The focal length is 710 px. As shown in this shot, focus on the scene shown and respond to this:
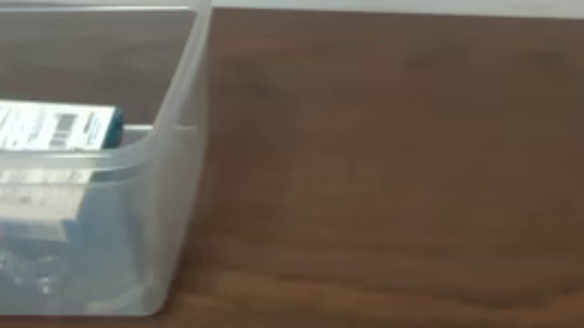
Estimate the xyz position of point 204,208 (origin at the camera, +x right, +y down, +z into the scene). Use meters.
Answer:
(-0.048, 0.024, 0.395)

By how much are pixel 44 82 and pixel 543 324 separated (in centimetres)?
32.2

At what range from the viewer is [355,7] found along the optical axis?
0.610 meters

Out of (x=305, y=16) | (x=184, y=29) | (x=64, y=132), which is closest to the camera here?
(x=64, y=132)

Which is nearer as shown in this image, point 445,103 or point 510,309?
point 510,309

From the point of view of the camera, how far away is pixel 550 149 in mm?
432

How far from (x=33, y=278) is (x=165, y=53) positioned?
6.56 inches

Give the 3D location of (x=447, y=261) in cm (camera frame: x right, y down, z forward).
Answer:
(7.7, 4.7, 35.6)

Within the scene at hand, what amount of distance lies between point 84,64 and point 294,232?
0.574 feet

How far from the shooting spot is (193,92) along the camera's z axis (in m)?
0.332

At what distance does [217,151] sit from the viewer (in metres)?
0.439

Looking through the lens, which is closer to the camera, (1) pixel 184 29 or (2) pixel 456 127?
(1) pixel 184 29

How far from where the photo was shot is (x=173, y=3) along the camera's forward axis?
0.406 m

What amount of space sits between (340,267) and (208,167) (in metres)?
0.114

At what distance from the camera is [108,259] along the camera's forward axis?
0.305 metres

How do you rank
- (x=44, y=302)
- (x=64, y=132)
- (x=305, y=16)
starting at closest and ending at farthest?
(x=44, y=302) → (x=64, y=132) → (x=305, y=16)

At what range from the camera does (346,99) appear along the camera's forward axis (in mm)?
489

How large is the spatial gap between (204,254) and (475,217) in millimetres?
144

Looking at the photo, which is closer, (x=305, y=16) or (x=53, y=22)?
(x=53, y=22)

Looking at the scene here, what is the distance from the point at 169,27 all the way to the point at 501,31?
29.2cm

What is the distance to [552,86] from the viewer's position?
1.627 feet

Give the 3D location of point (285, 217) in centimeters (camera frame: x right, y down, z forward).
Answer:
(-0.4, 2.8, 38.6)

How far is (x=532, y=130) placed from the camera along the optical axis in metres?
0.451
